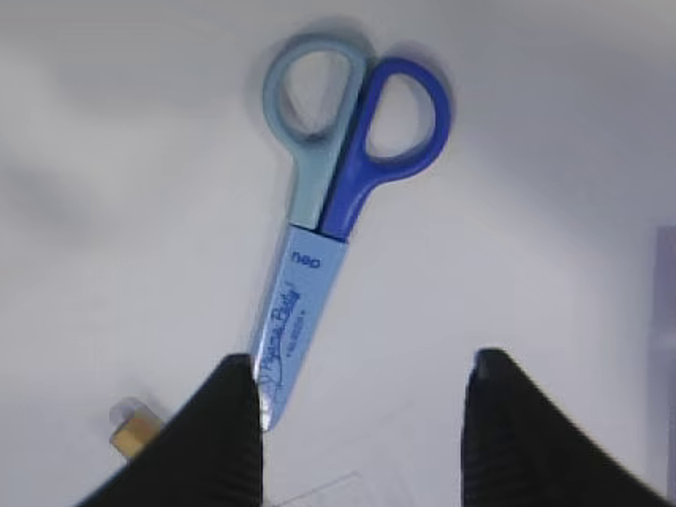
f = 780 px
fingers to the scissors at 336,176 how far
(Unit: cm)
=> 10.5 cm.
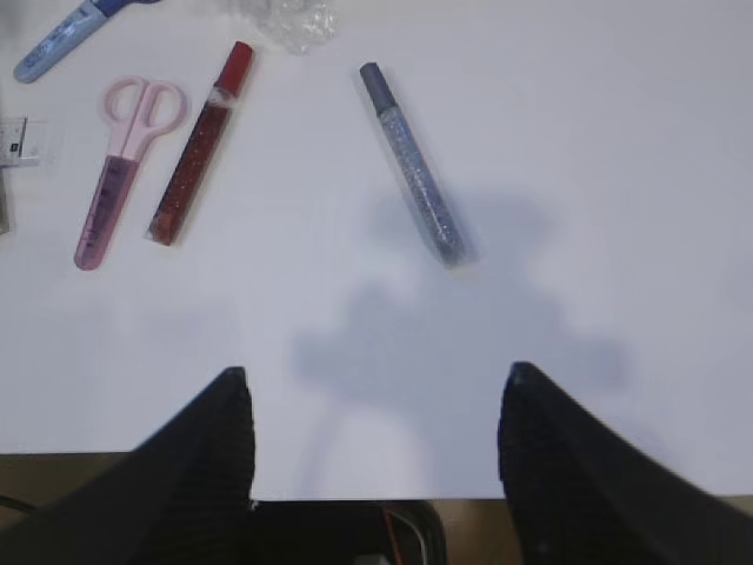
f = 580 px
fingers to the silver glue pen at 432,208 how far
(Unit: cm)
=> 19.5 cm.
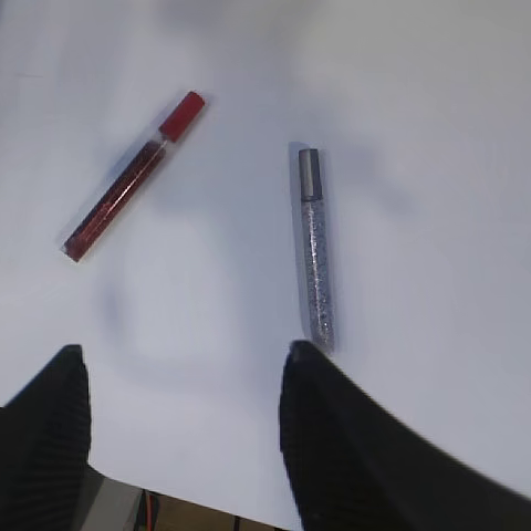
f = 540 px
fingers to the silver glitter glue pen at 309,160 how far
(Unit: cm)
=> 24.4 cm.
